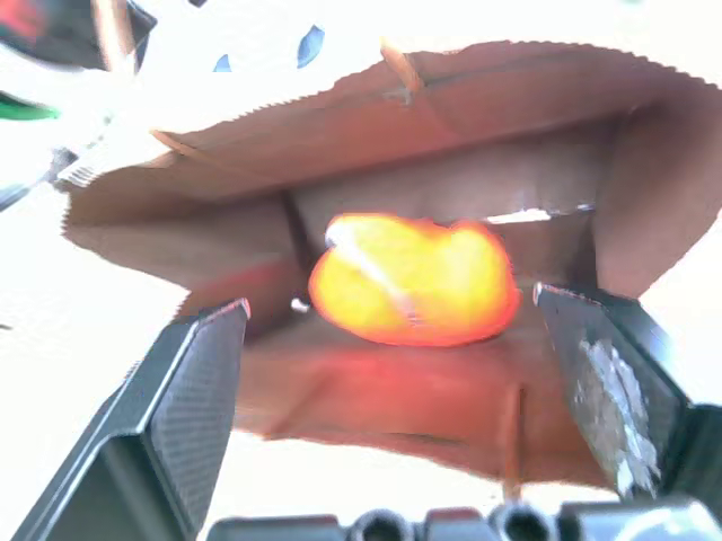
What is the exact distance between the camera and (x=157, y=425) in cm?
6.2

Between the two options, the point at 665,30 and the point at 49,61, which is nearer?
the point at 665,30

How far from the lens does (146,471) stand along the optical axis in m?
0.062

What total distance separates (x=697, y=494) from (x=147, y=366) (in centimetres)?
8.3

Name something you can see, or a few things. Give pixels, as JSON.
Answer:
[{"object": "orange plush toy", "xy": [413, 283]}]

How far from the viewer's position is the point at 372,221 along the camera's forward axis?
0.551 feet

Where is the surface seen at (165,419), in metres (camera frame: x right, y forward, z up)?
(-0.027, 0.064, -0.021)

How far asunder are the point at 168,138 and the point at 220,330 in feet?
0.213

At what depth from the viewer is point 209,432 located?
0.077 metres

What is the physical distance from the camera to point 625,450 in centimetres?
7.0

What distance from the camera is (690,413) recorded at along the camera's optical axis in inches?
2.27

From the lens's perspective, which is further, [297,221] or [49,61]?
[297,221]

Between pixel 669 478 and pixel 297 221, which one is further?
pixel 297 221

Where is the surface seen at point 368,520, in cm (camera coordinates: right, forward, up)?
(0.2, 6.0, -3.4)

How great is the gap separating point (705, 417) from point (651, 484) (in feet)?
0.046

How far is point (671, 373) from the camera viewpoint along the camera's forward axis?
0.201ft

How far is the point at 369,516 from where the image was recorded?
0.060m

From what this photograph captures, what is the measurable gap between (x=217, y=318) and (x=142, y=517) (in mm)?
37
